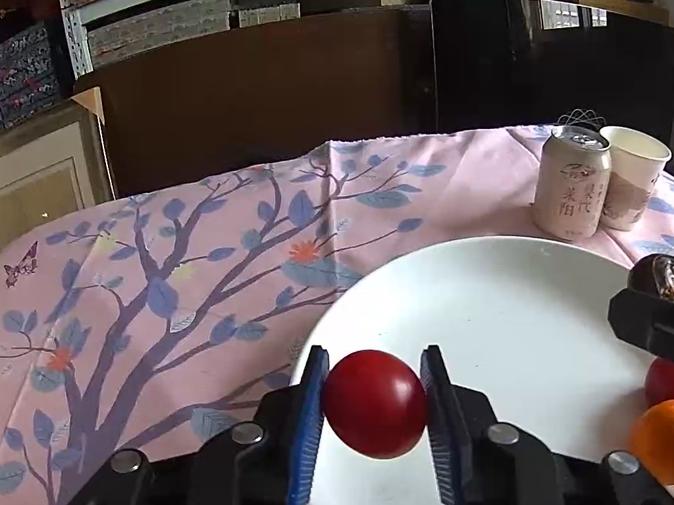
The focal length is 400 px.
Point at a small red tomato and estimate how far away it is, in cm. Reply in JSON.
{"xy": [373, 400], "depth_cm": 9.7}
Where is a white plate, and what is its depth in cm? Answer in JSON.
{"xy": [515, 314], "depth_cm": 26.0}
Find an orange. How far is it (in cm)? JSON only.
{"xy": [667, 435], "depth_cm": 13.9}
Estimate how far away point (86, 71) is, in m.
0.78
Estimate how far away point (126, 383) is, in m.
0.23
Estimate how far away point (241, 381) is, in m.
0.24
